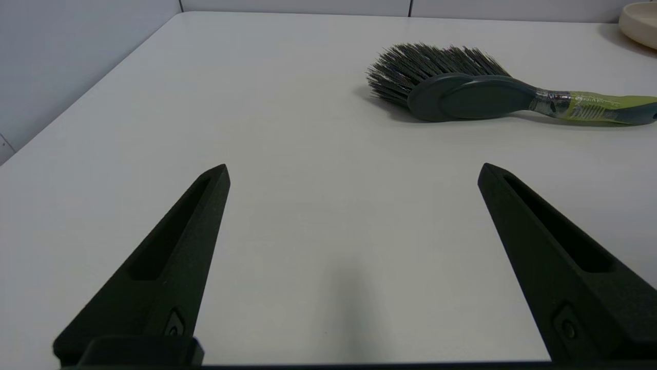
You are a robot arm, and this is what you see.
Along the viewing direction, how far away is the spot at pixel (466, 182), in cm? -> 27.1 cm.
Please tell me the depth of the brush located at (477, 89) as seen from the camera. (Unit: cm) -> 31.3 cm.
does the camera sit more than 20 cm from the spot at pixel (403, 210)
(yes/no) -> Yes.
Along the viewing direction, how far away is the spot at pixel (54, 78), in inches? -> 13.4 in.
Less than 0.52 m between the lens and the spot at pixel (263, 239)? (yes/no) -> Yes.
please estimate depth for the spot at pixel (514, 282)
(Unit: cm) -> 20.4 cm.
